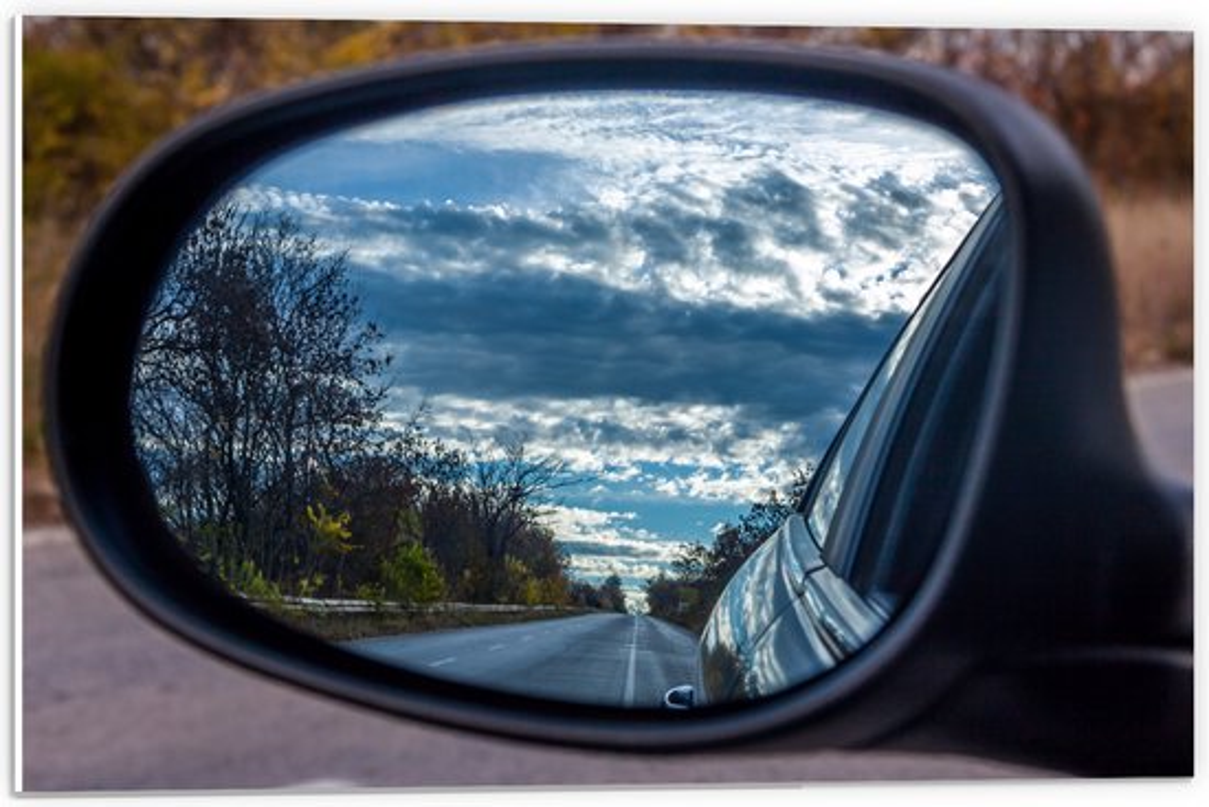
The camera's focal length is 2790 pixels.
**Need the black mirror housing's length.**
Maybe 8.0in.

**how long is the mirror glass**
It measures roughly 7.0in.

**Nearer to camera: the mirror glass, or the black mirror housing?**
The black mirror housing is closer to the camera.

